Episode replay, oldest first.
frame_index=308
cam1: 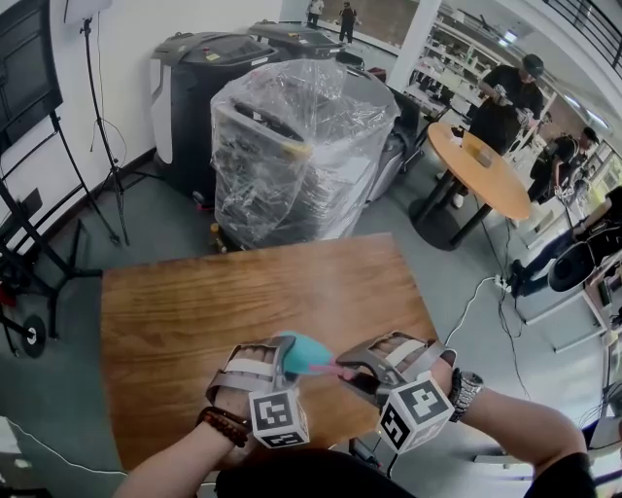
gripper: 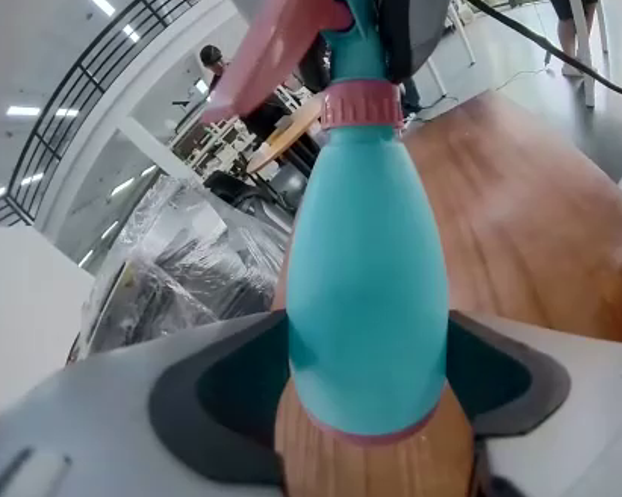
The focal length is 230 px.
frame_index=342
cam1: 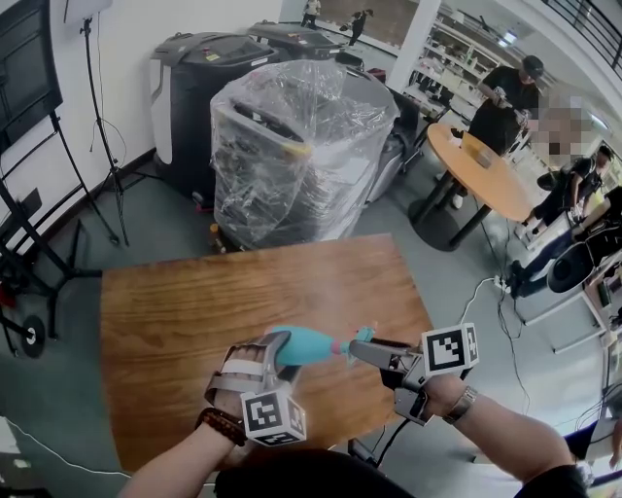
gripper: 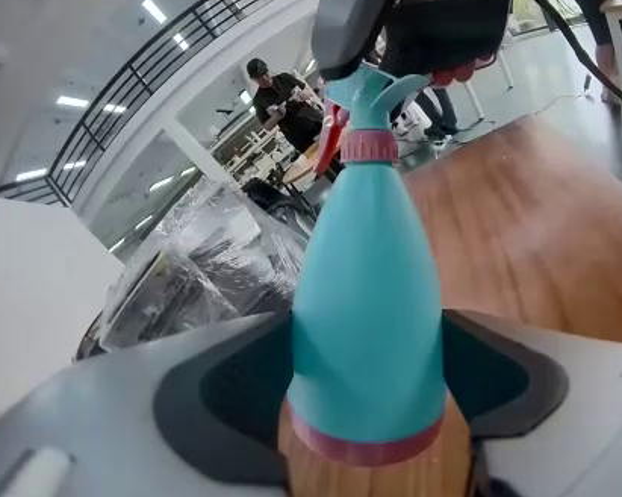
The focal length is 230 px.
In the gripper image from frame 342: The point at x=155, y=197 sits 477.0 cm from the camera.
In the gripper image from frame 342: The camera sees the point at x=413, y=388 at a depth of 7.2 cm.
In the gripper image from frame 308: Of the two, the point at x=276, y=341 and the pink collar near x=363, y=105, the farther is the point at x=276, y=341.
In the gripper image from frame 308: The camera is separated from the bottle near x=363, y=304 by 6.6 cm.
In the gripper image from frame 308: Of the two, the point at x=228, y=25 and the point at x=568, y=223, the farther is the point at x=228, y=25.
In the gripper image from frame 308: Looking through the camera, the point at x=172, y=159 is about 303.8 cm away.
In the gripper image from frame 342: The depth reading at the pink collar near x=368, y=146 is 8.4 cm.
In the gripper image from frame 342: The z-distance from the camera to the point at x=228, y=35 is 242.3 cm.
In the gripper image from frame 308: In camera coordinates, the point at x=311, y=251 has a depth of 7.1 cm.
